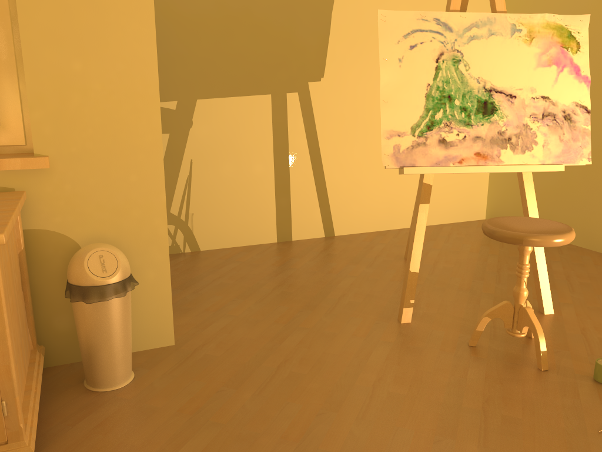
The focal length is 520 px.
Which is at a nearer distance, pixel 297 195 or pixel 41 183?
pixel 41 183

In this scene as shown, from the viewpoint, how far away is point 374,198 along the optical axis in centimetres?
417

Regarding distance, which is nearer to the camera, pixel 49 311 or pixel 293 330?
pixel 49 311

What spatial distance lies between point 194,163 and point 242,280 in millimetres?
948

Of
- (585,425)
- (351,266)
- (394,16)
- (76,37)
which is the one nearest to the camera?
(585,425)

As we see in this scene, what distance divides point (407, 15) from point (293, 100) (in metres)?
1.44

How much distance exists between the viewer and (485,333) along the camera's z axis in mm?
2395

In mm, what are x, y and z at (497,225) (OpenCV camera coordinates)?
(807, -4, 2146)

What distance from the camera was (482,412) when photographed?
5.86 feet

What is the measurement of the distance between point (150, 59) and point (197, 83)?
1.48 m

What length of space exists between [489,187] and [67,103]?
12.1 feet

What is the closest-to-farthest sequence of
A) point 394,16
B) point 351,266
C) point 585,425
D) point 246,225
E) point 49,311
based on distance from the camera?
point 585,425, point 49,311, point 394,16, point 351,266, point 246,225

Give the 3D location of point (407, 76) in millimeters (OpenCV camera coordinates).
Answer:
(491, -688, 2398)

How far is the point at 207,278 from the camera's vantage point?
10.3 ft

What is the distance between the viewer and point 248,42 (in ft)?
11.5

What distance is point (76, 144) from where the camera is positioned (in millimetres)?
1951

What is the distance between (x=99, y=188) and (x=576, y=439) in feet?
6.16

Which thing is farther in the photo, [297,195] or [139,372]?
[297,195]

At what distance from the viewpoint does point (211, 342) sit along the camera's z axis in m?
2.30

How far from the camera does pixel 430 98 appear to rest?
2.41 m

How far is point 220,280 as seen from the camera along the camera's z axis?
10.1 feet

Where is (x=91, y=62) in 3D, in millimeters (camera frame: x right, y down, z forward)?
(-768, -600, 1911)

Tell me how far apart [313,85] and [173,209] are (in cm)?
133
